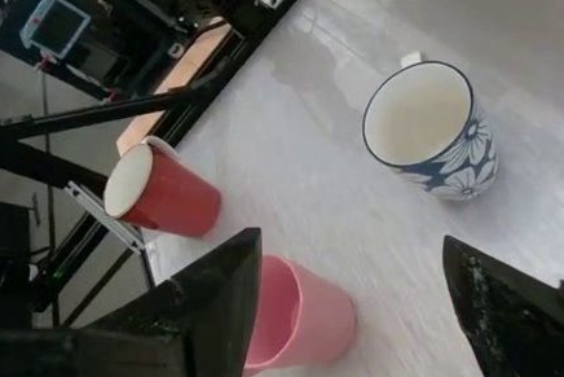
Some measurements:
Looking at the picture, would you say the white floral mug at 427,130 is left or right of the red mug at 163,188?
=> Right.
Do you think the red mug at 163,188 is narrow enough for the gripper fingers if they open to 20 centimeters?
=> Yep.
Image-space vertical direction needed to move the red mug at 163,188 onto the white floral mug at 427,130: up or down?
=> Up.
is the white floral mug at 427,130 less than 10 centimeters across
=> Yep.
depth relative to the camera, the red mug at 163,188 vs the white floral mug at 427,130: farther or closer?
=> Farther.
